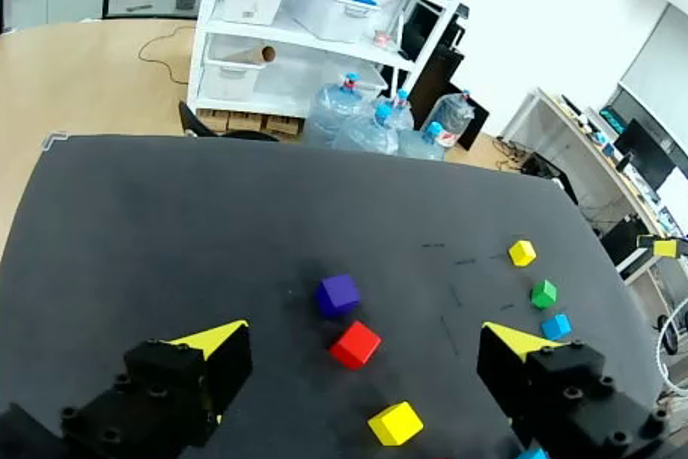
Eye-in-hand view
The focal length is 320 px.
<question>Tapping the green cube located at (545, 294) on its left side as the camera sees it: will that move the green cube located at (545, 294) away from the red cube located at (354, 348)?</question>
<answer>yes</answer>
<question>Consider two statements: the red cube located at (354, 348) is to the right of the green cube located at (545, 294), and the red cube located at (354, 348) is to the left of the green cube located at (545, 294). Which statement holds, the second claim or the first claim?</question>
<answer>the second claim</answer>
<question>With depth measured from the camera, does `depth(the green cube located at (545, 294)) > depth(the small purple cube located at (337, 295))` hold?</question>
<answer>yes</answer>
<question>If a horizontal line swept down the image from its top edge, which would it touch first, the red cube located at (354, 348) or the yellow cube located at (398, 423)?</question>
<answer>the red cube</answer>
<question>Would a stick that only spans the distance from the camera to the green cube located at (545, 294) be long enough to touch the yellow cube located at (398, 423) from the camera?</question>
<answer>yes</answer>
